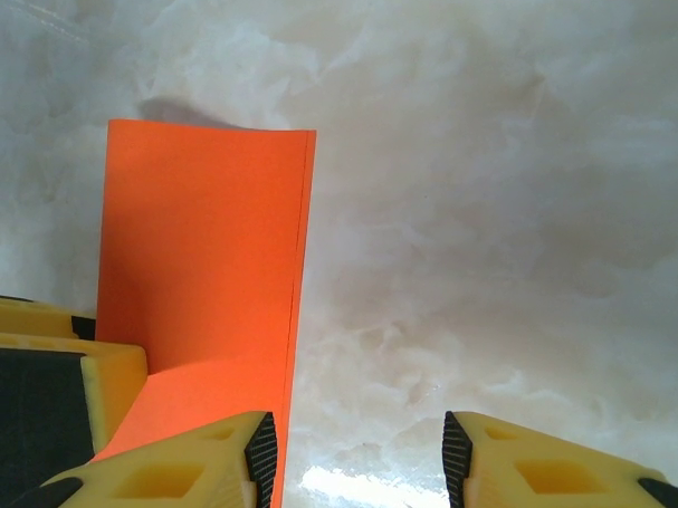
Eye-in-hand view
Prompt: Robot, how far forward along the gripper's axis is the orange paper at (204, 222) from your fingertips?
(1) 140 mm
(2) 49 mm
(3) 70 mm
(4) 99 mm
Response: 4

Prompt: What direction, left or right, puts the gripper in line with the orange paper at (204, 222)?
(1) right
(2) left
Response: 2

